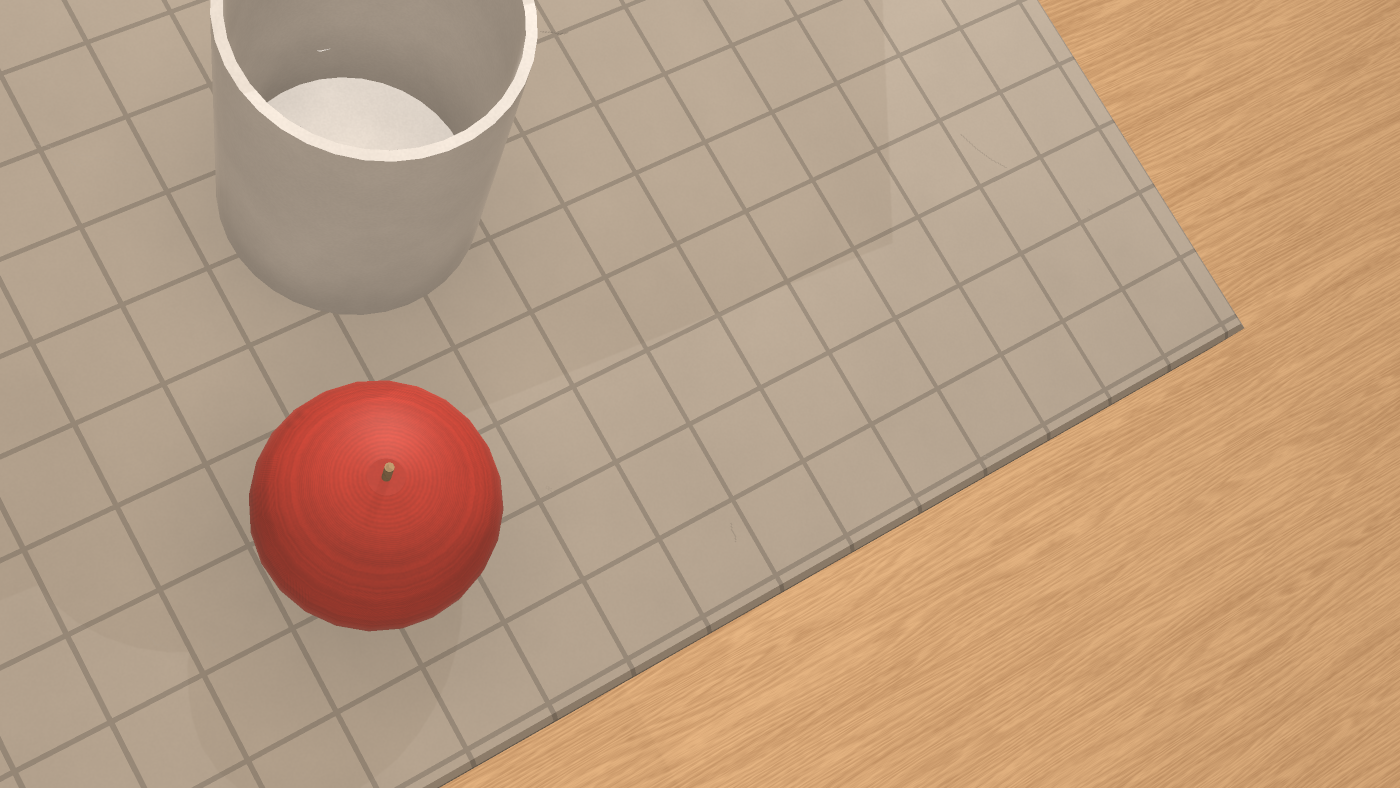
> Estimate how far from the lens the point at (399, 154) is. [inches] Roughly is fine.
17 in.
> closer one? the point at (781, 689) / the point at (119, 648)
The point at (119, 648).
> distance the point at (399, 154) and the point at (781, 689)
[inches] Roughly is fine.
32 in.
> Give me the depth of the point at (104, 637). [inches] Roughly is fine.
19 in.
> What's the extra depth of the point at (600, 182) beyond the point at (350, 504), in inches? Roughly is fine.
4 in.
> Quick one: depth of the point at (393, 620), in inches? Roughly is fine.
18 in.
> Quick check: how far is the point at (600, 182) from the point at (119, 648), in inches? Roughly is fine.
8 in.
